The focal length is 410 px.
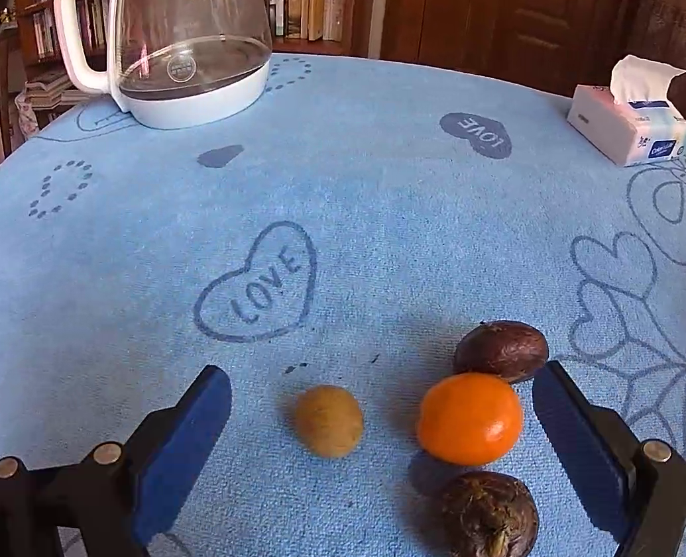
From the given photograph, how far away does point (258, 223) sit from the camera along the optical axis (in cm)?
23.7

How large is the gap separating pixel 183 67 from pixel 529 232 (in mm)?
290

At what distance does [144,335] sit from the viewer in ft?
0.603

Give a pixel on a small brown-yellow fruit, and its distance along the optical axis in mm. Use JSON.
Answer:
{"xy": [328, 420], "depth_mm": 142}

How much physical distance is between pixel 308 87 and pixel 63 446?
1.180ft

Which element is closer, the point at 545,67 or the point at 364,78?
the point at 364,78

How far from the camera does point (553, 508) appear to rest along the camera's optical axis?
0.133 meters

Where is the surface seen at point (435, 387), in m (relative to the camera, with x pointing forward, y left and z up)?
(0.150, -0.035, -0.042)

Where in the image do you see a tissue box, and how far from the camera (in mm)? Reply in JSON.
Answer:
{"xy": [629, 132], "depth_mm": 287}

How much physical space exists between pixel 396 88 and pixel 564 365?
1.021ft

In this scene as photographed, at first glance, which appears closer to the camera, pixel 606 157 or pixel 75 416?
pixel 75 416

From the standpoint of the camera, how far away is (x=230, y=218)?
0.238 m

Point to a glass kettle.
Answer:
(181, 22)

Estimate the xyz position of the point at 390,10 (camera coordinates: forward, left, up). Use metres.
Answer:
(1.118, -0.139, 0.876)

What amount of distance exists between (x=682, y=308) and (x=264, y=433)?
0.857 feet

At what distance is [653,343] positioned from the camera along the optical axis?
0.600 ft

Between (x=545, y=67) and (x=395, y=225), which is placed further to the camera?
(x=545, y=67)

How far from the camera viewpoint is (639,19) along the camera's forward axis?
726 millimetres

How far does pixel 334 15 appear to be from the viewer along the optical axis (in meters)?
1.024

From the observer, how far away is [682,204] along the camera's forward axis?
272mm
